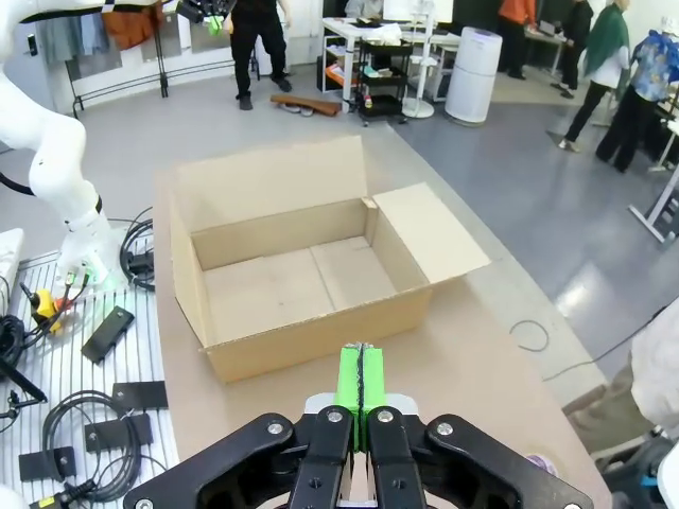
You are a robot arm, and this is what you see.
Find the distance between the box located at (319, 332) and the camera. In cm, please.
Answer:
56
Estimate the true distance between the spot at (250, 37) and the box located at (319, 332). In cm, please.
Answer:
306
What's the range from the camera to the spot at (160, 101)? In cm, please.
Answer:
340
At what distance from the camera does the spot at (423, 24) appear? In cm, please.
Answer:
295
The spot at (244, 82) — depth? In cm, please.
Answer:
306
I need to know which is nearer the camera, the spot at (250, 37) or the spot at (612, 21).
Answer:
spot at (612, 21)
